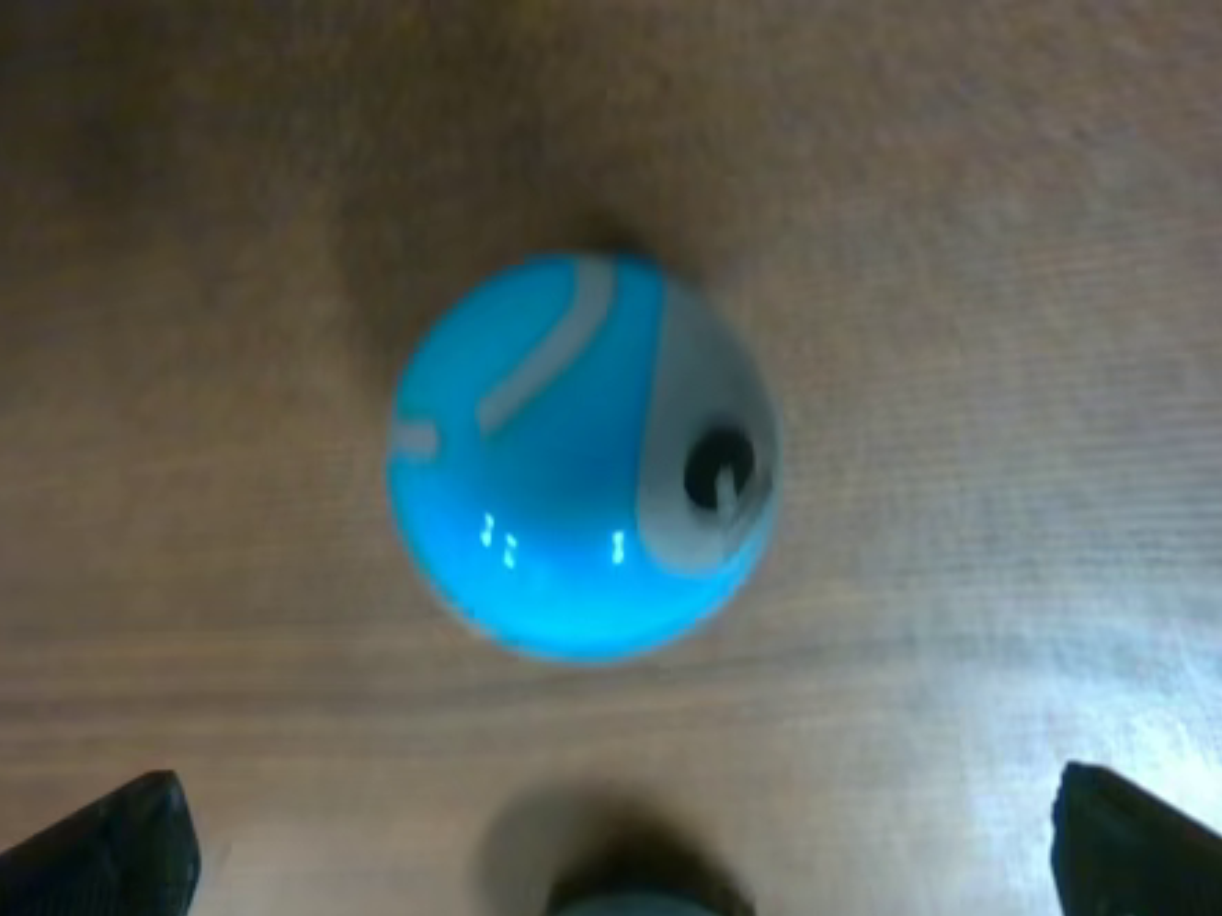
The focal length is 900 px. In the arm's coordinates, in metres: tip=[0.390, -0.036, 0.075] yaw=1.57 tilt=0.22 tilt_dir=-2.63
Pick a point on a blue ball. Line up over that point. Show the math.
Blue ball: pixel (586, 423)
Spot straight below the gripper: (626, 672)
Offset right in the image ≈ -0.005 m
Offset up in the image ≈ 0.038 m
Image right, in the arm's axes = (cos(yaw), sin(yaw)) = (cos(1.57), sin(1.57)) = (0.001, 1.000)
Image up, in the arm's axes = (-sin(yaw), cos(yaw)) = (-1.000, 0.001)
Move = offset right * image right + offset up * image up = -0.005 * (0.001, 1.000) + 0.038 * (-1.000, 0.001) = (-0.038, -0.005) m
New position = tip + move = (0.390, -0.036) + (-0.038, -0.005) = (0.352, -0.041) m
Length of the move = sqrt((-0.038)^2 + (-0.005)^2) = 0.038 m
Lined up already (within 0.02 m)? 0.038 >= 0.02, so no
